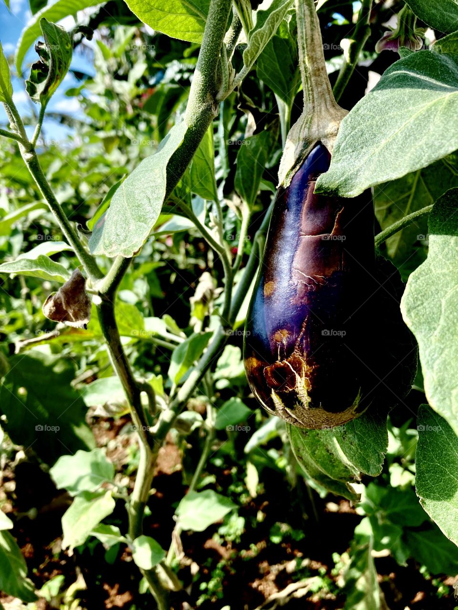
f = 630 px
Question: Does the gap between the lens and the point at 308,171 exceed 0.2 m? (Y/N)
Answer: Y

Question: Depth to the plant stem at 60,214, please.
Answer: approximately 0.395 m

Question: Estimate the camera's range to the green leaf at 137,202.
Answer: approximately 0.303 m

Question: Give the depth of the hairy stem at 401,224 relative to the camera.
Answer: approximately 0.381 m

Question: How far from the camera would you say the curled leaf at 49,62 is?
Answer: approximately 0.359 m

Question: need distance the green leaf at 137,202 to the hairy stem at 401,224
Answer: approximately 0.168 m

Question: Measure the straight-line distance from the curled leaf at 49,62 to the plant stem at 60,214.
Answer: approximately 0.089 m

